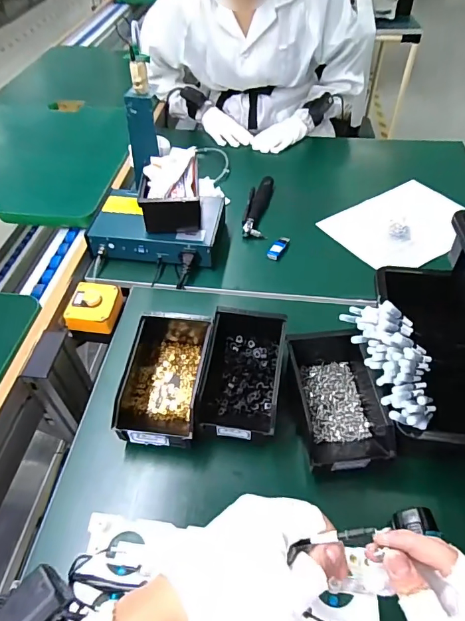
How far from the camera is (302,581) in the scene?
0.27 m

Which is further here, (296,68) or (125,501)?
(296,68)

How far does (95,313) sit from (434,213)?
2.152 ft

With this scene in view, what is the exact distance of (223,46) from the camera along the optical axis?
38.69 inches

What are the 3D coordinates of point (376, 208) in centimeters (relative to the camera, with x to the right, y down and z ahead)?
(30.0, -21.3, 88.7)

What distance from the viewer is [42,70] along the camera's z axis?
4.778 ft

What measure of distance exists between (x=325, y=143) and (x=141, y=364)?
81.4 centimetres

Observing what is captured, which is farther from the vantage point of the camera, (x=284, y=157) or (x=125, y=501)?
(x=284, y=157)

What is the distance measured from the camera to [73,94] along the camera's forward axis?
157.8 cm

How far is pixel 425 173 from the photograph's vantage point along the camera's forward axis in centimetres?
105.6

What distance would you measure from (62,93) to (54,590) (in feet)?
5.51

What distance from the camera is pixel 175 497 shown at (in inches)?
21.56

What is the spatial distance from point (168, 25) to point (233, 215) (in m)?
0.52

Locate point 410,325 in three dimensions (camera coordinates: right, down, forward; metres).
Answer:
(0.228, 0.019, 0.546)

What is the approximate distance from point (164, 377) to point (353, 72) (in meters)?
0.93

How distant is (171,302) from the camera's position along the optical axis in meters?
0.73

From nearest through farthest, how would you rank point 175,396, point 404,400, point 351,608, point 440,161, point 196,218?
point 351,608 < point 404,400 < point 175,396 < point 196,218 < point 440,161

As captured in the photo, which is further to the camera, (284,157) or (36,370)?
(284,157)

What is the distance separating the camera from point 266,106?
1097mm

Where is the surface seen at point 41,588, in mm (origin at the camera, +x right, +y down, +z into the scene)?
(-114, 166, 254)

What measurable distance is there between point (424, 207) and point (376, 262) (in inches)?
5.72

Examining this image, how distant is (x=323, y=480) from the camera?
1.730 ft

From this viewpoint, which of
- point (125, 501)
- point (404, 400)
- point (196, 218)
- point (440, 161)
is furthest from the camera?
point (440, 161)
